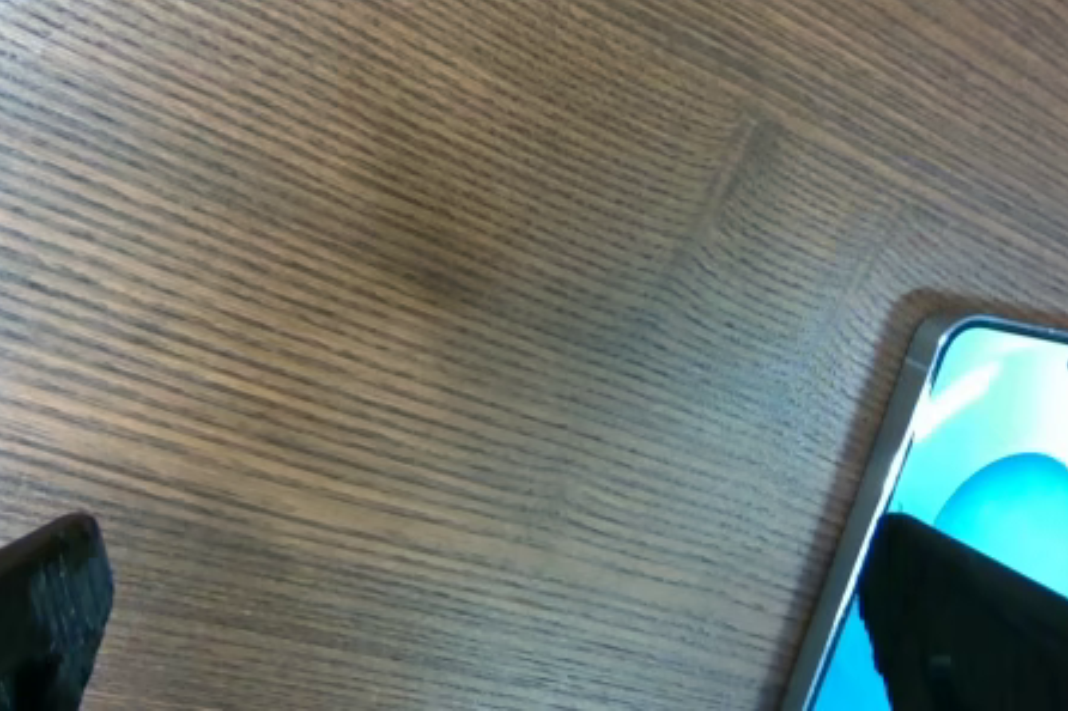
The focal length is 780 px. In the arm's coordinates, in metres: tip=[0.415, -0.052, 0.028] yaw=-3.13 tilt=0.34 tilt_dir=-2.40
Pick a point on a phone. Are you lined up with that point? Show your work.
Phone: pixel (1030, 415)
Spot straight below the gripper: (426, 424)
Gap right in the image ~ 0.126 m
Gap up in the image ~ -0.007 m
Image right, in the arm's axes = (cos(yaw), sin(yaw)) = (cos(-3.13), sin(-3.13)) = (-1.000, -0.012)
Image up, in the arm's axes = (-sin(yaw), cos(yaw)) = (0.012, -1.000)
Move = gap right * image right + gap up * image up = 0.126 * (-1.000, -0.012) + (-0.007) * (0.012, -1.000) = (-0.126, 0.005) m
Goal = tip + move = (0.415, -0.052) + (-0.126, 0.005) = (0.289, -0.047) m
Distance to move = sqrt((-0.126)**2 + 0.005**2) = 0.126 m
Lined up (within 0.02 m)? 0.126 >= 0.02, so no
